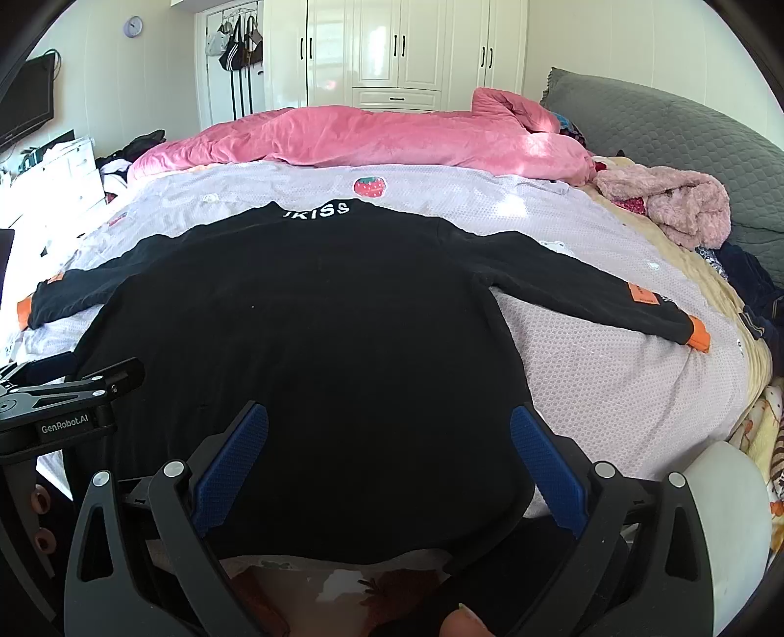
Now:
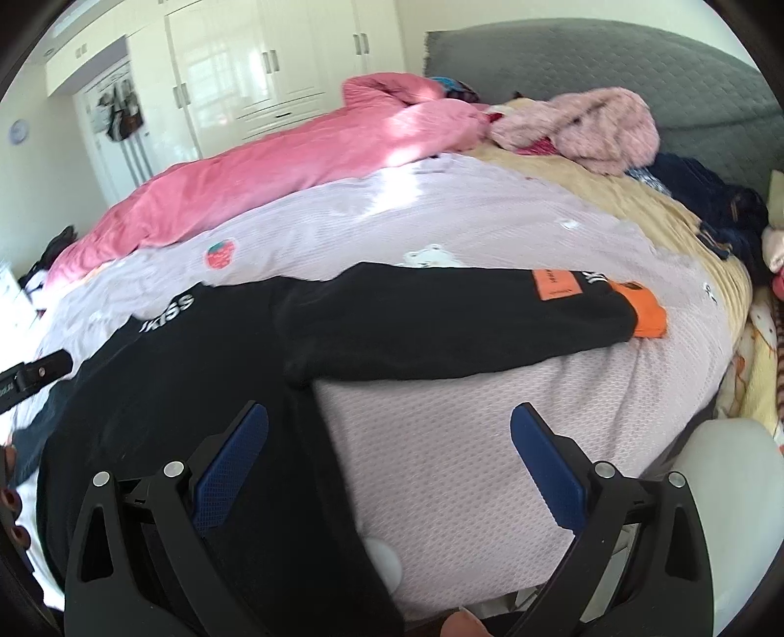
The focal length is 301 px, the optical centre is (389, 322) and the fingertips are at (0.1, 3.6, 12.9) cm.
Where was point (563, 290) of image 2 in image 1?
[647, 299]
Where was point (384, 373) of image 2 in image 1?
[545, 299]
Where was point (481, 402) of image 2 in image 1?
[605, 337]
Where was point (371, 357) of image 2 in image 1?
[535, 287]
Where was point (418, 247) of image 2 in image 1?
[548, 239]
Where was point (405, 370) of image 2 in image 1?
[559, 301]
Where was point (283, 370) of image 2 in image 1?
[473, 274]
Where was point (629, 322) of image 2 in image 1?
[688, 329]
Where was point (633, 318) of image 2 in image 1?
[690, 328]
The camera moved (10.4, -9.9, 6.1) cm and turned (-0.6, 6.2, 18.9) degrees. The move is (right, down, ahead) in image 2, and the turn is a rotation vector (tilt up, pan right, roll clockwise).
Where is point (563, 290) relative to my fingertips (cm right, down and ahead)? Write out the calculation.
Match in image 1: (647, 299)
Lens distortion: too large to triangulate
Estimated depth: about 24.4 cm
Right of the camera: about 16.0 cm
Down from the camera: about -2.9 cm
From the fingertips = (right, down, depth) - fingertips = (16.0, -2.9, 24.4) - (0.1, 3.6, 12.9) = (15.9, -6.5, 11.5) cm
Between the fingers? no
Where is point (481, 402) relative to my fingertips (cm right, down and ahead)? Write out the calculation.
Match in image 1: (605, 337)
Lens distortion: too large to triangulate
Estimated depth: about 18.0 cm
Right of the camera: about 5.8 cm
Down from the camera: about 5.1 cm
From the fingertips = (right, down, depth) - fingertips = (5.8, 5.1, 18.0) - (0.1, 3.6, 12.9) = (5.7, 1.5, 5.1) cm
Between the fingers? no
